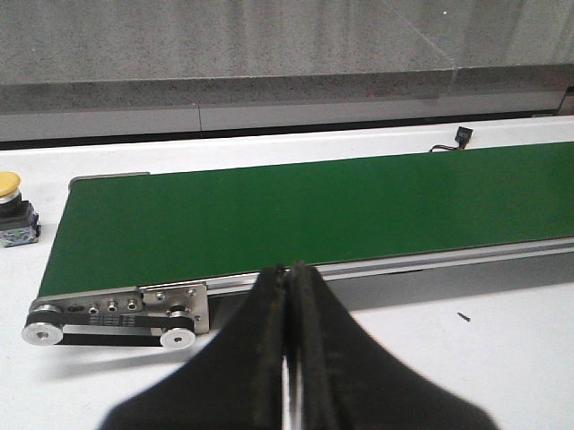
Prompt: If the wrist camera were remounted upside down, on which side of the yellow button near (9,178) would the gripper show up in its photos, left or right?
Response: left

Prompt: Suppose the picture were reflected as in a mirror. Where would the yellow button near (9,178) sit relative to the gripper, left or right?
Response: right

